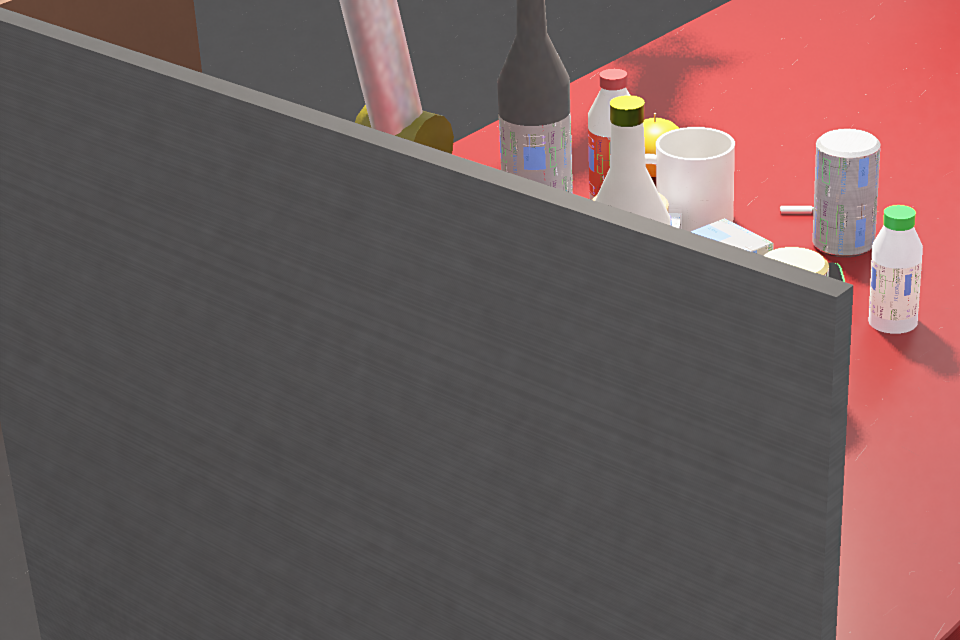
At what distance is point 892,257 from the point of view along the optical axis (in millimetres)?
1987

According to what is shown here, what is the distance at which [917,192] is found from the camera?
229.7 cm

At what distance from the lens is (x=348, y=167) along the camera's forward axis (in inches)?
60.79

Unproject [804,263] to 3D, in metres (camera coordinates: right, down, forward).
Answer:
(0.301, -0.052, 1.904)

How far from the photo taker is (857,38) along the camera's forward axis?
2702 millimetres

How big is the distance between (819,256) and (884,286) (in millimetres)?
123

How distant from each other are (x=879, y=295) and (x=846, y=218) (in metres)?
0.15

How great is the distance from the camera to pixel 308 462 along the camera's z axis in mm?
1735

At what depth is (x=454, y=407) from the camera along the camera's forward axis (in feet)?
5.17

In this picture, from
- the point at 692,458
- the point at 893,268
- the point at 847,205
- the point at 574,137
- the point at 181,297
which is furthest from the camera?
the point at 574,137

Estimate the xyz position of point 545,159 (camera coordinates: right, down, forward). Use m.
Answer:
(0.069, -0.168, 2.155)

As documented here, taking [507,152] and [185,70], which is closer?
[185,70]

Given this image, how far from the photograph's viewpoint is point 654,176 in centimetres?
234.8

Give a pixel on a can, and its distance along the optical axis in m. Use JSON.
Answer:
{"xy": [846, 192], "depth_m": 2.129}

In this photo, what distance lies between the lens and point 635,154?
1809mm

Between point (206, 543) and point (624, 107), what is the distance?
0.56 metres

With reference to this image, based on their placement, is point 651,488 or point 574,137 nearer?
point 651,488
